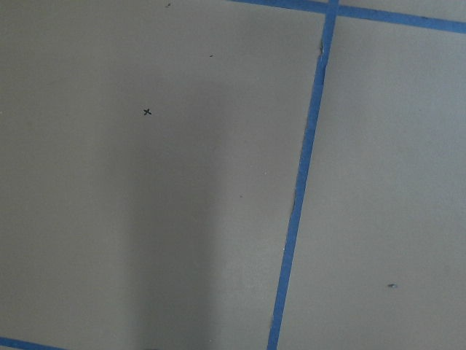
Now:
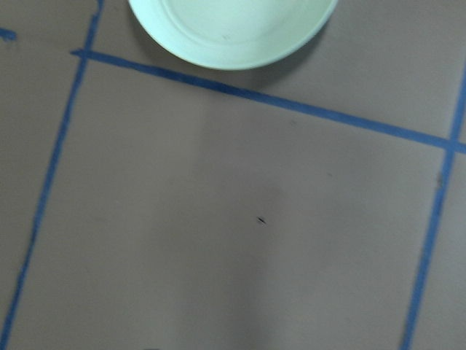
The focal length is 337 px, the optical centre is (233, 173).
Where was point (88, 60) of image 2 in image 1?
out of view
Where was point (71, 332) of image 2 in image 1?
out of view
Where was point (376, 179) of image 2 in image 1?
[258, 54]
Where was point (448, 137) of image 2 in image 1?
[328, 1]
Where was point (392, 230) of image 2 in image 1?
[278, 105]
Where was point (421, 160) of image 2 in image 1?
[302, 28]
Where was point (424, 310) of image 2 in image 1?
[313, 180]
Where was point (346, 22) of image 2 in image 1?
out of view
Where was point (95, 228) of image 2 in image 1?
out of view
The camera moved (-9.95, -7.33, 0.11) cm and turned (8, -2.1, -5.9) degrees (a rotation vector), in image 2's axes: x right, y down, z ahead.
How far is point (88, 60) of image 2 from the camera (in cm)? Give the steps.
In image 1: out of view, so can't triangulate
Depth ≈ 38.2 cm
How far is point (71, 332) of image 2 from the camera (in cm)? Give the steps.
In image 1: out of view, so can't triangulate
Depth ≈ 36.5 cm
